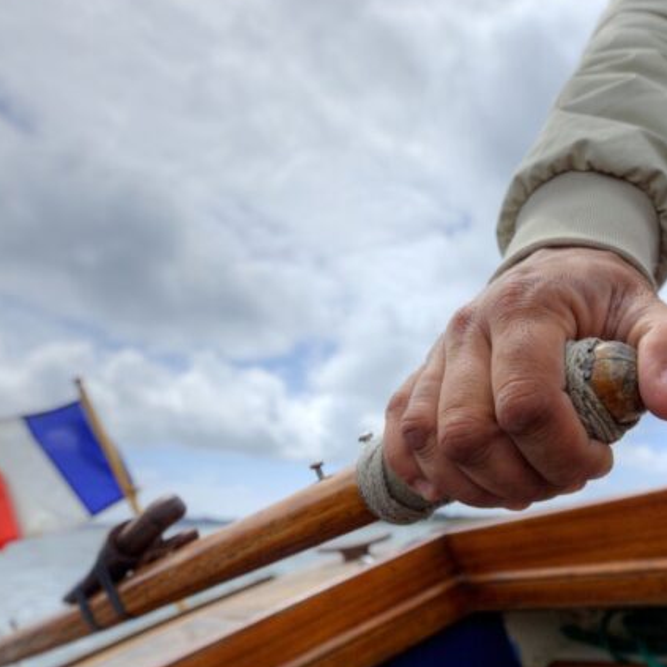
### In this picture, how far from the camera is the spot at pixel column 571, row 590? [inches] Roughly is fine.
41 in.

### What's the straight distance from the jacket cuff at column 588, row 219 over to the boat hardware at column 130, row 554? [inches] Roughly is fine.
23 in.

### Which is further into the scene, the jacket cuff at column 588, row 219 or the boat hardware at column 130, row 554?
The boat hardware.

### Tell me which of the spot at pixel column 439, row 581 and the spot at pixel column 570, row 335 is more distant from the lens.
The spot at pixel column 439, row 581.

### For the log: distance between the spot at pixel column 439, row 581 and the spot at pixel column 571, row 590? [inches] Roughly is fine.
7 in.

